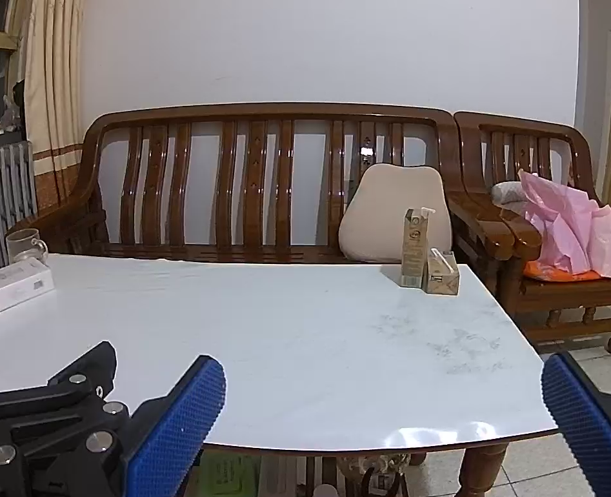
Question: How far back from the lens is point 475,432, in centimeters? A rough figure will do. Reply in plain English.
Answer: The depth of point 475,432 is 34 centimeters.

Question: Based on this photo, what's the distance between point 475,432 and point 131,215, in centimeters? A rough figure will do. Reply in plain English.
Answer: The 3D distance between point 475,432 and point 131,215 comes to 165 centimeters.

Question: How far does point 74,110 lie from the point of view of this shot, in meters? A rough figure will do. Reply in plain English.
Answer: From the lens, point 74,110 is about 1.51 meters away.

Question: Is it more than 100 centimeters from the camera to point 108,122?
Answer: Yes.

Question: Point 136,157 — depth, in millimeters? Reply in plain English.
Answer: The range from the camera to point 136,157 is 1647 millimeters.

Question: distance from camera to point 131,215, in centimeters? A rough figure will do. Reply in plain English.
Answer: Point 131,215 sits 166 centimeters from the camera.

